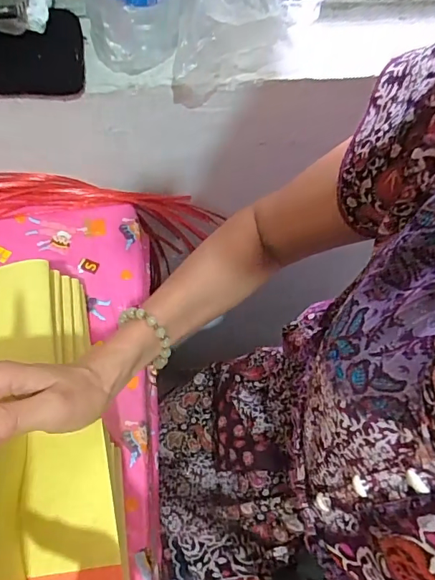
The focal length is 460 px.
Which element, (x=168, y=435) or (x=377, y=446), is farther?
(x=168, y=435)

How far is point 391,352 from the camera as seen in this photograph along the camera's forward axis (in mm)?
264

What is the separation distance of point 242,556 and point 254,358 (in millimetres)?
237

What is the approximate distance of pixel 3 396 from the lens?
0.249m

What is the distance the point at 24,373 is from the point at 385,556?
23.5cm

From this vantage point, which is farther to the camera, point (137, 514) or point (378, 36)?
point (378, 36)

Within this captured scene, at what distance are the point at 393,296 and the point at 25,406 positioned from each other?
212 millimetres

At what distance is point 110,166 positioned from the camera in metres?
0.560

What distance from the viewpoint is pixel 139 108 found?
0.496 m

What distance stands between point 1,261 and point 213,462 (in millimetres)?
359

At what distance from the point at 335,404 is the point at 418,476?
0.194ft

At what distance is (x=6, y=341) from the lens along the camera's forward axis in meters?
0.371

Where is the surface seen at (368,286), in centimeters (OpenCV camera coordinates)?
(8.2, 0.1, 28.6)

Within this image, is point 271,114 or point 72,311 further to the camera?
point 271,114

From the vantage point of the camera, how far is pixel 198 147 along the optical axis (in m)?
0.562

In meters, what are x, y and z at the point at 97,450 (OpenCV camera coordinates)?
(-0.092, 0.122, 0.321)

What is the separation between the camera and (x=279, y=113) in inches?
20.94

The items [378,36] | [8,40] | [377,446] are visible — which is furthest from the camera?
[378,36]

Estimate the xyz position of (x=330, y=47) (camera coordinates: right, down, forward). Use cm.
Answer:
(10.4, -24.2, 52.0)

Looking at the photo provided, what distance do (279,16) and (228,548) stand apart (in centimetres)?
56.0

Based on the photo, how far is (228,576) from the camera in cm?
52.2

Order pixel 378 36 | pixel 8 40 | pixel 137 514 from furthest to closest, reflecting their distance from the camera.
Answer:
pixel 378 36 > pixel 8 40 > pixel 137 514

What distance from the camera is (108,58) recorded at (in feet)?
1.528
